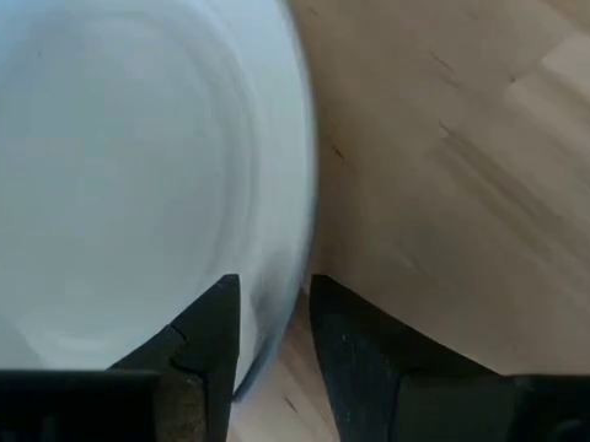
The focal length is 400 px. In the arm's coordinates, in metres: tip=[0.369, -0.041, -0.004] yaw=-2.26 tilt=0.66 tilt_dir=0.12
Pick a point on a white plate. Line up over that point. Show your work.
White plate: at (96, 160)
Where the gripper would land: (281, 293)
Gap right in the image ≈ -0.074 m
Gap up in the image ≈ 0.045 m
Image right, in the arm's axes = (cos(yaw), sin(yaw)) = (cos(-2.26), sin(-2.26)) = (-0.636, -0.772)
Image up, in the arm's axes = (-sin(yaw), cos(yaw)) = (0.772, -0.636)
Move = gap right × image right + gap up × image up = -0.074 × (-0.636, -0.772) + 0.045 × (0.772, -0.636) = (0.082, 0.029) m
Goal = tip + move = (0.369, -0.041) + (0.082, 0.029) = (0.451, -0.012) m
Length of the move = √(0.082² + 0.029²) = 0.087 m
Lined up before the move (within 0.02 m)? 0.087 ≥ 0.02, so no
